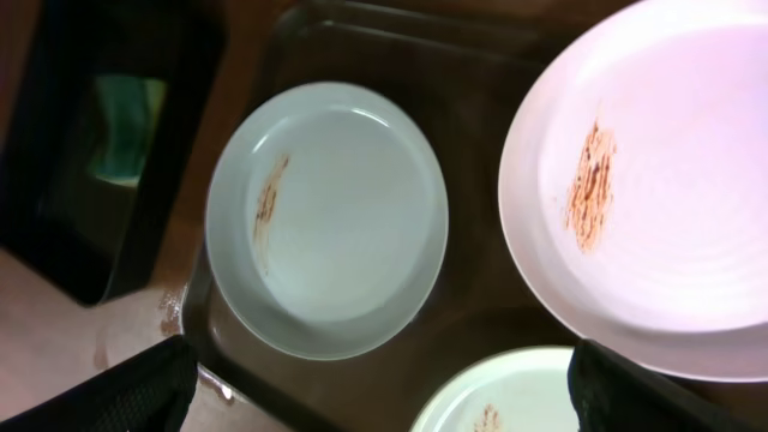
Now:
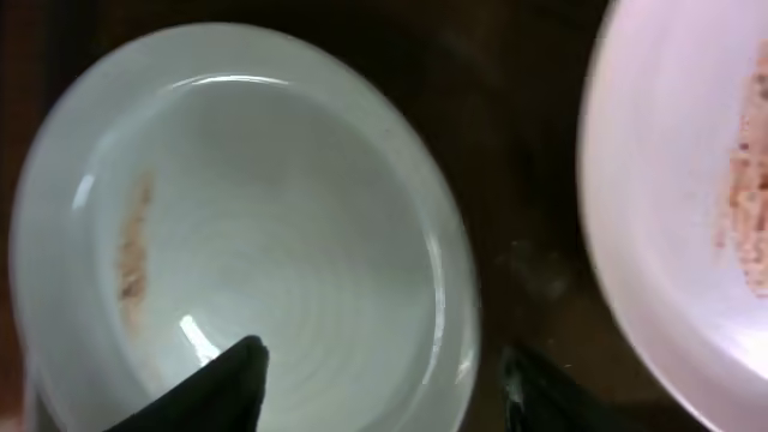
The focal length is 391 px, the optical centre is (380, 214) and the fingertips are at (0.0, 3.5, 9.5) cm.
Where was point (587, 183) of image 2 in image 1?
[500, 178]
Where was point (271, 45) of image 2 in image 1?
[374, 98]
